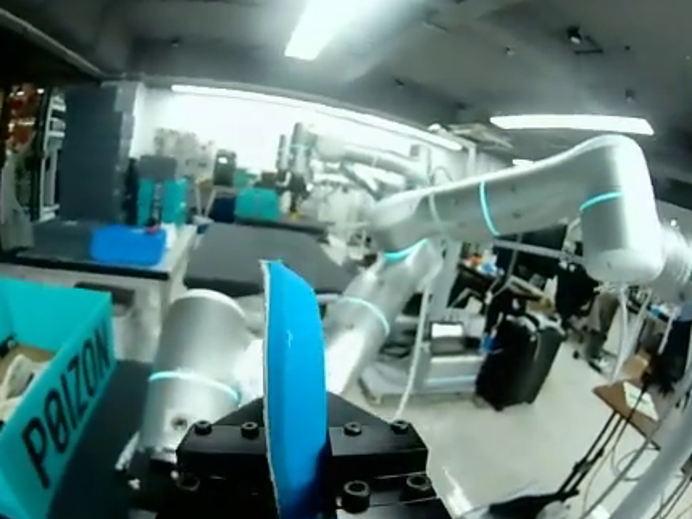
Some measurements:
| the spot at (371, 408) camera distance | 6 feet |
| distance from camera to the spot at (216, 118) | 15 feet |
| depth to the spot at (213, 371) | 1 foot |
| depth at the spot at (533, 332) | 6 feet |
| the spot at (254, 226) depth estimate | 8 feet |
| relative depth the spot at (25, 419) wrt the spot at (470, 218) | -1 foot |
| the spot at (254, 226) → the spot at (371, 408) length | 5 feet |
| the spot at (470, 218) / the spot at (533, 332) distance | 6 feet |
